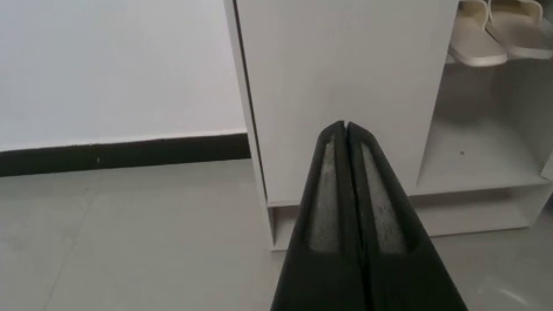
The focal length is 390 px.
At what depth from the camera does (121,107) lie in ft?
2.858

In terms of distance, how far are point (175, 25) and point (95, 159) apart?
1.327 feet

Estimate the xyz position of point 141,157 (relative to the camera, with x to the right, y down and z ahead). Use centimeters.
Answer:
(-31.7, 0.5, 95.5)

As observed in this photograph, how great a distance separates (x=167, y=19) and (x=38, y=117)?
388 millimetres

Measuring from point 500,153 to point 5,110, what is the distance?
102.4 centimetres

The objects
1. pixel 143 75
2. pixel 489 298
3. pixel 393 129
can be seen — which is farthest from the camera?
pixel 143 75

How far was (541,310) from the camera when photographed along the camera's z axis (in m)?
0.650

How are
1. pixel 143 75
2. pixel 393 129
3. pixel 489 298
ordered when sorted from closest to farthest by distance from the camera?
pixel 393 129
pixel 489 298
pixel 143 75

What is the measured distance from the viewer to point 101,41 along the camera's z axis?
0.772 meters

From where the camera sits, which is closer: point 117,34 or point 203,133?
point 117,34

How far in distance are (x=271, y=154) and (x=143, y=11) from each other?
0.387 meters

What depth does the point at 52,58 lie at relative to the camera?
0.796 metres

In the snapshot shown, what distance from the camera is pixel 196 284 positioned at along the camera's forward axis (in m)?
0.750

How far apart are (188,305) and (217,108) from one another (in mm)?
408

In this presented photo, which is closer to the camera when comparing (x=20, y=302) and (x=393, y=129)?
(x=393, y=129)

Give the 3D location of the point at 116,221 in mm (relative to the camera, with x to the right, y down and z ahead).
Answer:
(-342, 142, 876)

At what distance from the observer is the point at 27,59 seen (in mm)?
797

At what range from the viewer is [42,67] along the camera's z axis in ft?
2.650

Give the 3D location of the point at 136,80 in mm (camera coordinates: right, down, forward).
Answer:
(-285, -155, 826)

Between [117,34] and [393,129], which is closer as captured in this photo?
[393,129]

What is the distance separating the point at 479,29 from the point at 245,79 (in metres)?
0.391

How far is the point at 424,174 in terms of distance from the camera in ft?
2.257

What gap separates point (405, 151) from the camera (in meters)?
0.585
